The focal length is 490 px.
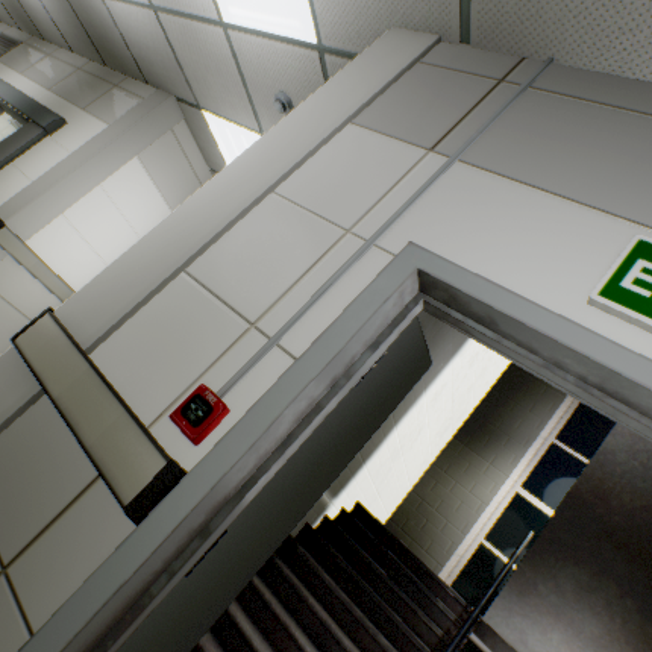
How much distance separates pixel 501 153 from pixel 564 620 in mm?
3930

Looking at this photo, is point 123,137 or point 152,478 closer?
point 152,478

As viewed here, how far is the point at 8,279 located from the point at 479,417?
21.4ft

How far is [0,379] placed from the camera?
5.59 feet

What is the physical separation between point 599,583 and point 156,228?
3936mm

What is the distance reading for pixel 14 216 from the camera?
432cm

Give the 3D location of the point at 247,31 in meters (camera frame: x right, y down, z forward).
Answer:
(-0.56, -2.11, 3.24)

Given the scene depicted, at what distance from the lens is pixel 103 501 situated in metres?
1.42

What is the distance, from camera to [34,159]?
482 centimetres

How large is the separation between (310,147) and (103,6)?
13.3 ft

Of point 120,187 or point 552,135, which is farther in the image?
point 120,187

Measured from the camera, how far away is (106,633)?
1.34 metres

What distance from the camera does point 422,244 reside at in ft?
5.53

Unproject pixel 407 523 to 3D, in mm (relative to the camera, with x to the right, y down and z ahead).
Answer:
(1074, 2684, 7102)

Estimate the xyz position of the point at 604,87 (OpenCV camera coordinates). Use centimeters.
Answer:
(107, -94, 191)

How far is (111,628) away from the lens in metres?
1.35

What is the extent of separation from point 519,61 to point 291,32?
153 cm

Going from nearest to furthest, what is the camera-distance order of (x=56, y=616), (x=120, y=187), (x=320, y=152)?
1. (x=56, y=616)
2. (x=320, y=152)
3. (x=120, y=187)

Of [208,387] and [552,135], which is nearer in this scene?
[208,387]

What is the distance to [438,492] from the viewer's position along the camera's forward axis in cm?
724

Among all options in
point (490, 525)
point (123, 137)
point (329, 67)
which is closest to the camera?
point (329, 67)

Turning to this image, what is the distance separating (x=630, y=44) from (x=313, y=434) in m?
1.83

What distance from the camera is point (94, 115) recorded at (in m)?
5.04
